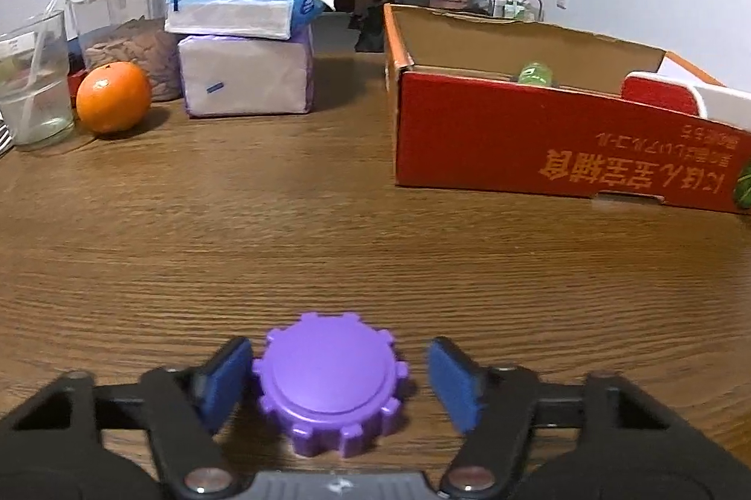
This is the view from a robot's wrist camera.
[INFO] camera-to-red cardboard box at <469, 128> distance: 235 millimeters
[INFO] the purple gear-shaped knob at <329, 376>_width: 45 millimeters
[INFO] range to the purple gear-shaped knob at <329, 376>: 143 millimeters
